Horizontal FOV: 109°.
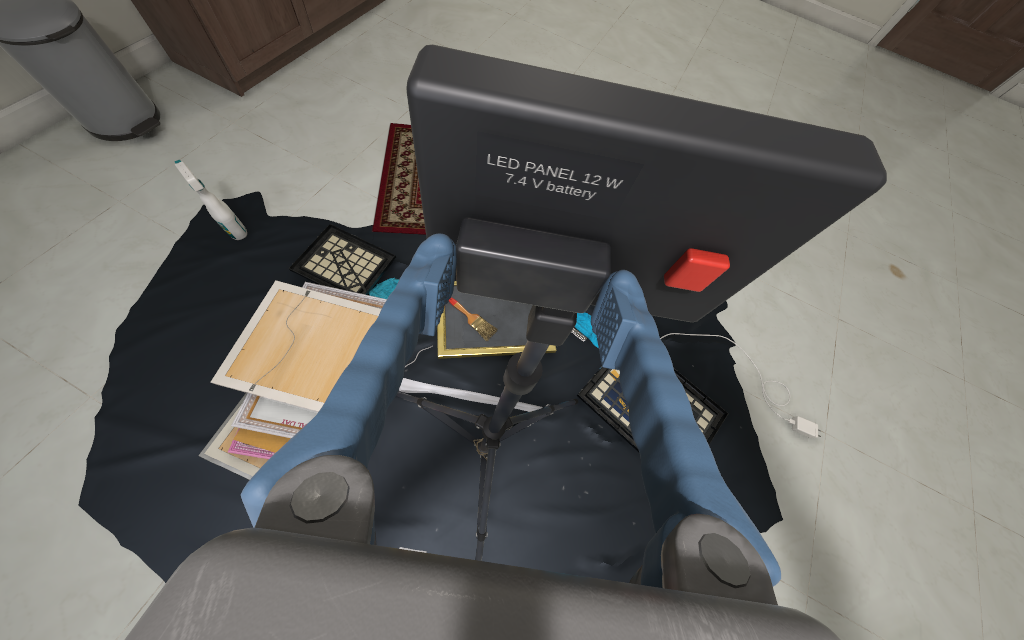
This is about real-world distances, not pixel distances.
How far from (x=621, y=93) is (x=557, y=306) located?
97 mm

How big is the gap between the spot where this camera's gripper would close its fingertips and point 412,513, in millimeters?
1037

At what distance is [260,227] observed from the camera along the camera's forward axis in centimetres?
132.5

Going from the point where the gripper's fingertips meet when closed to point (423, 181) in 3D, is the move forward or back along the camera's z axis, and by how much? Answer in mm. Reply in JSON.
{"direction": "back", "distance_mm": 24}

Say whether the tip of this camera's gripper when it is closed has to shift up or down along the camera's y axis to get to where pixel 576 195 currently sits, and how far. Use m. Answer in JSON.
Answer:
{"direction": "up", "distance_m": 0.033}

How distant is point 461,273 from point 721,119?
0.12 metres

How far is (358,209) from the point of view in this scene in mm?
1415

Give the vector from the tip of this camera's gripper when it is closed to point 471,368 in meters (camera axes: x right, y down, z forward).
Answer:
(-0.141, 0.177, 1.027)

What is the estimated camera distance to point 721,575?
6.7cm

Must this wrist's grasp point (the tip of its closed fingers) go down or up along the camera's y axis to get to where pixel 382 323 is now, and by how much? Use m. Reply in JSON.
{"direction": "down", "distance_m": 0.018}

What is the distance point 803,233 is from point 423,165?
0.515 feet

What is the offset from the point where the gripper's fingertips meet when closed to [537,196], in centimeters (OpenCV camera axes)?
(0.3, -3.4, -2.6)

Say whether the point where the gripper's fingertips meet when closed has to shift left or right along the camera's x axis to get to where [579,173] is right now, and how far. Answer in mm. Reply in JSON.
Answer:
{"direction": "right", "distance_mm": 18}

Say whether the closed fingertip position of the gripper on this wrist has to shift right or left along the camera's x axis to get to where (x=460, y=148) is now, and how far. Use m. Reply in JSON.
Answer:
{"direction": "left", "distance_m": 0.026}

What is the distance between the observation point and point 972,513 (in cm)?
121.0

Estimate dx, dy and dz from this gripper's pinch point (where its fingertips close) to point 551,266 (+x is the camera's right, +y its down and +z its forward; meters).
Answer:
(0.010, -0.007, -0.016)

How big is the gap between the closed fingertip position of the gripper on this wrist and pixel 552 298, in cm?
1.6

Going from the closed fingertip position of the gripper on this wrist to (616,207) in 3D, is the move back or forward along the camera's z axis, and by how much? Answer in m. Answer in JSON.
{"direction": "back", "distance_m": 0.026}

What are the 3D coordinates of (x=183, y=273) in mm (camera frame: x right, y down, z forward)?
(-1093, -155, 1215)

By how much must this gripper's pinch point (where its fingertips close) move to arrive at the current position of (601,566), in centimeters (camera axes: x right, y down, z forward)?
(24.0, 69.7, 83.2)
